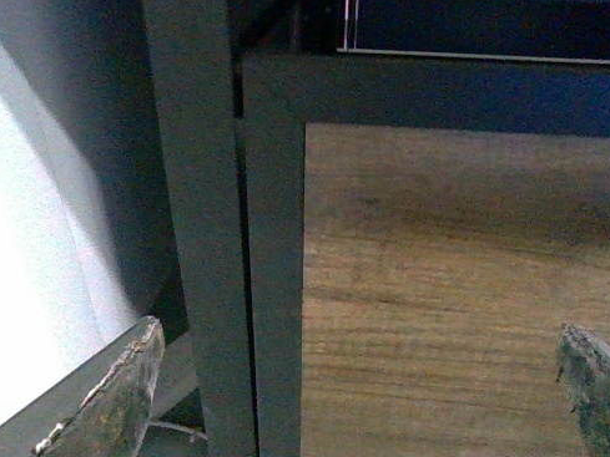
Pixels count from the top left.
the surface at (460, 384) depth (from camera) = 0.281m.
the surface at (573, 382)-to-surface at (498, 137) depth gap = 0.103m.
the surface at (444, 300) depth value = 0.248m.
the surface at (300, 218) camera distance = 0.220m.
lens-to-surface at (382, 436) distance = 0.314m.
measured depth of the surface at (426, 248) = 0.231m.
